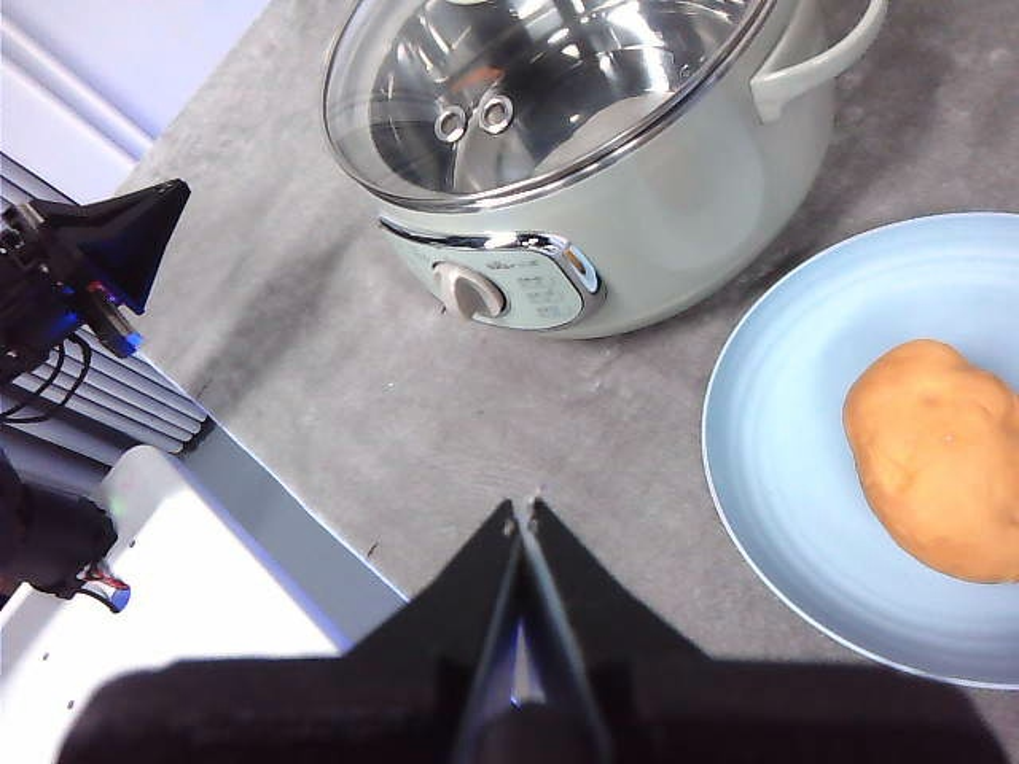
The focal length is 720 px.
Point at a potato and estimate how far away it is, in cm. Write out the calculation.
Location: (938, 452)
Opposite edges: (930, 339), (930, 565)
Span in pixels = 565 - 339 = 226 px
Actual span ~ 8.5 cm
Depth = focal length * actual span / span in pixels = 720 * 8.5 / 226 = 27.1 cm
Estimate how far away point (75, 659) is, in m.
0.47
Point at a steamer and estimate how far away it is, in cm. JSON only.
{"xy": [637, 209], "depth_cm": 30.3}
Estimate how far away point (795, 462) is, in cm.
32.8
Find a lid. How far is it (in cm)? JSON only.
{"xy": [542, 80], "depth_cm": 45.4}
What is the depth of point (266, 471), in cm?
49.2
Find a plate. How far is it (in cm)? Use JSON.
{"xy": [779, 463], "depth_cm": 33.0}
